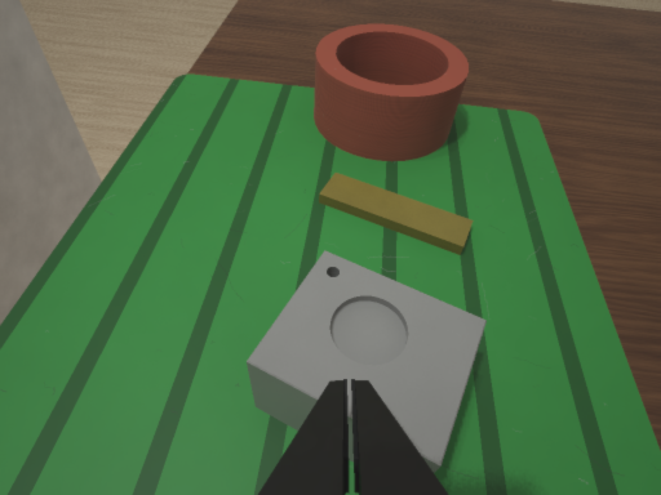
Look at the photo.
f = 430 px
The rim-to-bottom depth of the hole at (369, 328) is 0.4 cm.
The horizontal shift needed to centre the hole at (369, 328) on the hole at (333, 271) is 2.9 cm.
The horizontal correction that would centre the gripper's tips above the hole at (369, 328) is 3.5 cm.
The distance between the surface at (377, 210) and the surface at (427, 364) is 11.7 cm.
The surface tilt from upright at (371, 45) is 0°.
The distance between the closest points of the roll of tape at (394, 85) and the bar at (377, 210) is 3.1 cm.
